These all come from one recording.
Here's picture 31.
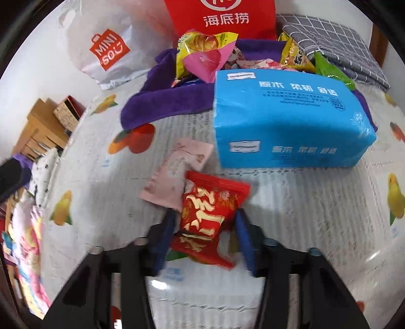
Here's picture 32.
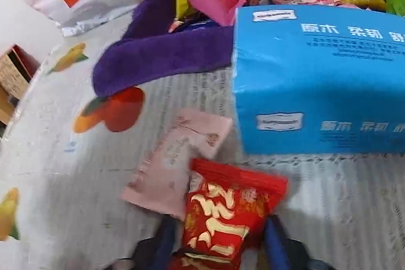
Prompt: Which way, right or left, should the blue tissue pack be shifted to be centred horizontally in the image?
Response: left

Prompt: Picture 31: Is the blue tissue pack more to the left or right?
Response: right

